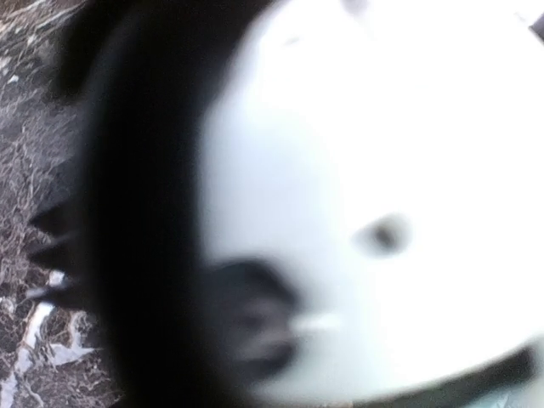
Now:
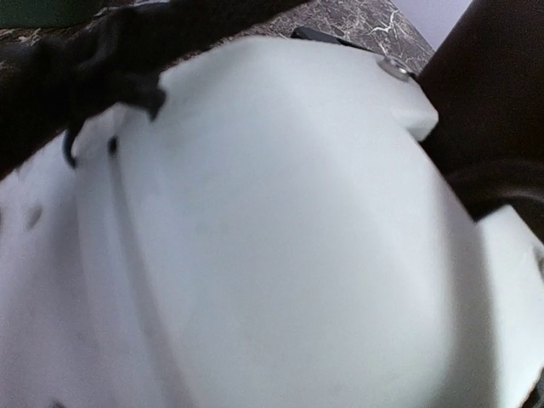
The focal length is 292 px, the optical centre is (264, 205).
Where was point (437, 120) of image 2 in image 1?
moved
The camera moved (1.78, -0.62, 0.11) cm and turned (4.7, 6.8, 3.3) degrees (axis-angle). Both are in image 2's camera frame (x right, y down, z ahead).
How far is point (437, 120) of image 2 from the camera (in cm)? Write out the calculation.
Same point in image 1: it moved, so can't triangulate
Depth ~ 5.2 cm
